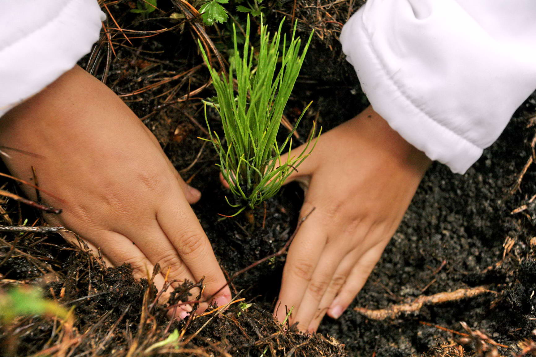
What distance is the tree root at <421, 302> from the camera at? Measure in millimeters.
244
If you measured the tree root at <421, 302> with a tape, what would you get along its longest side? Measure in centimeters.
8.5
